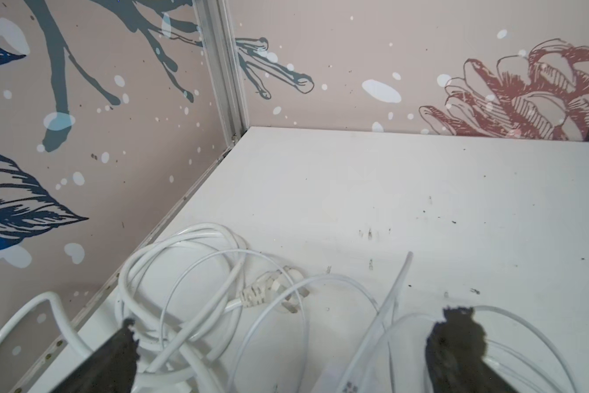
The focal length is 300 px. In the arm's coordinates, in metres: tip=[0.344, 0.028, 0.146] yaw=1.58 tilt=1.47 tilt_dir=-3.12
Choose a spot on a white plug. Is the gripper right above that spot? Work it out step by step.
White plug: pixel (271, 294)
Spot straight below the gripper: below the picture
Error right in the picture ~ -0.021 m
Error up in the picture ~ 0.119 m
Picture right, in the arm's axes = (cos(yaw), sin(yaw)) = (cos(1.58), sin(1.58)) = (-0.009, 1.000)
Picture up, in the arm's axes = (-sin(yaw), cos(yaw)) = (-1.000, -0.009)
Move = error right * picture right + error up * picture up = -0.021 * (-0.009, 1.000) + 0.119 * (-1.000, -0.009) = (-0.119, -0.022) m
New position = tip + move = (0.344, 0.028) + (-0.119, -0.022) = (0.225, 0.006) m
Distance to move = sqrt((-0.119)**2 + (-0.022)**2) = 0.121 m
Lined up (within 0.02 m)? 0.121 >= 0.02, so no
